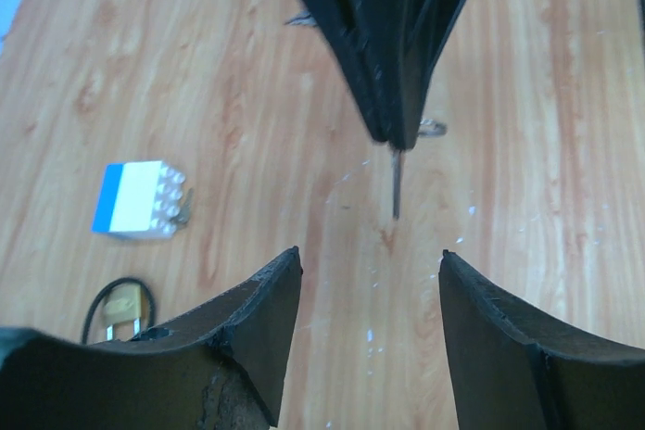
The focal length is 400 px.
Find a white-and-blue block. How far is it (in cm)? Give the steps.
Pixel: (142, 193)
Edges: (132, 239), (146, 161)
Span in pixels = √((146 − 132)² + (239 − 161)²) = 79 px
Actual span ≈ 6.9 cm
Depth = focal length × actual span ÷ span in pixels = 400 × 6.9 ÷ 79 = 34.9 cm
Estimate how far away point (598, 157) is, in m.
0.310
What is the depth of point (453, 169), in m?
0.331
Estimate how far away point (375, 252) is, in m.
0.324
